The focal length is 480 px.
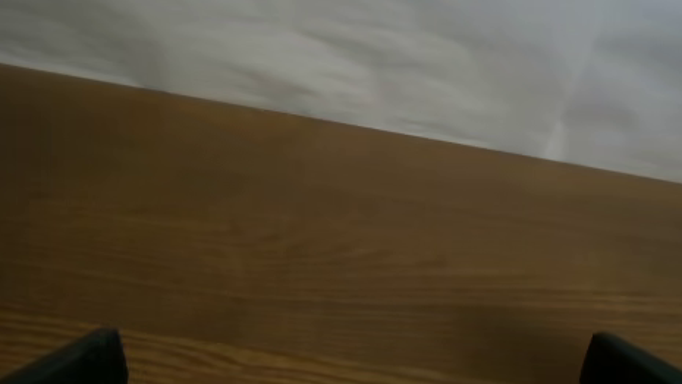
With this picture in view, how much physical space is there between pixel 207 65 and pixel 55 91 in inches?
7.40

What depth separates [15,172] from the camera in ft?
1.413

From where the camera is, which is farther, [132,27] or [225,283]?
[132,27]

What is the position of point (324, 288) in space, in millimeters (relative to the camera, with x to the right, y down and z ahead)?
(-12, 74, 366)

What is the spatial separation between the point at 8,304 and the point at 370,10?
18.22 inches

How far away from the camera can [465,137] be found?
64.9cm

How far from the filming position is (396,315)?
353 millimetres

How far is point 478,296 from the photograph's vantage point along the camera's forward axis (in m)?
0.386

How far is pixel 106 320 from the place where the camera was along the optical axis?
1.012 ft

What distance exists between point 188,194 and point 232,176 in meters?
0.054

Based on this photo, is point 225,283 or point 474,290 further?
point 474,290

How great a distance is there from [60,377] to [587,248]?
493 mm

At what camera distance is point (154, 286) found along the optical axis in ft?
1.116

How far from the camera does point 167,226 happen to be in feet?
1.310

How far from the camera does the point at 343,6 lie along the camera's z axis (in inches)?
22.27

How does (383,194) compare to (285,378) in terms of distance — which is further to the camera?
(383,194)

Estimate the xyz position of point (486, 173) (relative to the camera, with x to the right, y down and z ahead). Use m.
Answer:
(0.180, -0.023, 0.586)

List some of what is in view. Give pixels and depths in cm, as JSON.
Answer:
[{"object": "pale wall", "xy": [360, 9], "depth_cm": 56.7}]
